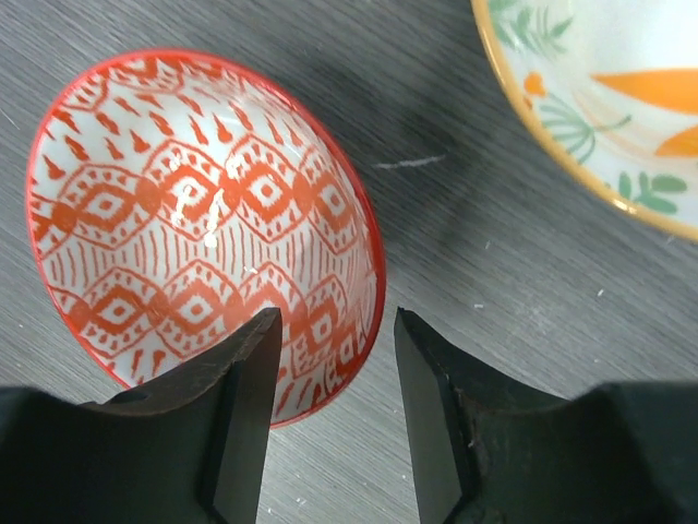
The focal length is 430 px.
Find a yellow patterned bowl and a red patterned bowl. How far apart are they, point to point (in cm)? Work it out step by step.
Yellow patterned bowl: pixel (602, 87), depth ≈ 10.3 cm
Red patterned bowl: pixel (194, 202), depth ≈ 16.6 cm
Difference in the image plane ≈ 12.2 cm
Depth difference = 16.6 - 10.3 = 6.3 cm
Distance = √(difference in the image plane² + depth difference²) = √(12.2² + 6.3²) = 13.7 cm
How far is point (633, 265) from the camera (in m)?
0.15
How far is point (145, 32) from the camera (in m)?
0.16
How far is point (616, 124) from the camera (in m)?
0.10
